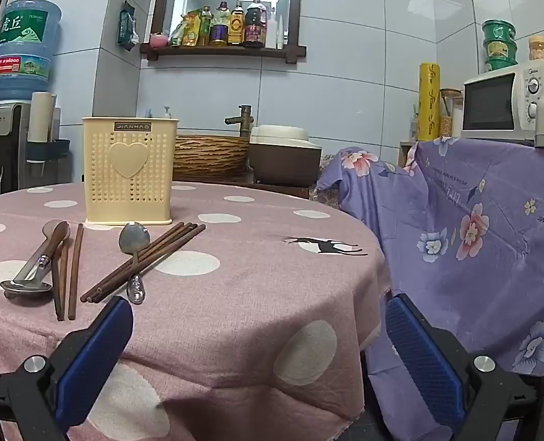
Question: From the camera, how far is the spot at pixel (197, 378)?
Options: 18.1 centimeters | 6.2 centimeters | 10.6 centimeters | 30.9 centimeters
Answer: 18.1 centimeters

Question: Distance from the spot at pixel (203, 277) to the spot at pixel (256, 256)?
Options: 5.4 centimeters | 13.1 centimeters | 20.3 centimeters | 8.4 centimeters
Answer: 8.4 centimeters

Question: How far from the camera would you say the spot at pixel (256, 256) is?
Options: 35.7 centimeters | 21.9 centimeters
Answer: 35.7 centimeters

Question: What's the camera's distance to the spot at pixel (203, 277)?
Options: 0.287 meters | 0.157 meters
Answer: 0.287 meters

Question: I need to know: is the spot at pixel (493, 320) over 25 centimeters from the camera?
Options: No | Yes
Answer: Yes

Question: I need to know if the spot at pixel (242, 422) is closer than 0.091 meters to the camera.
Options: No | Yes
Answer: No

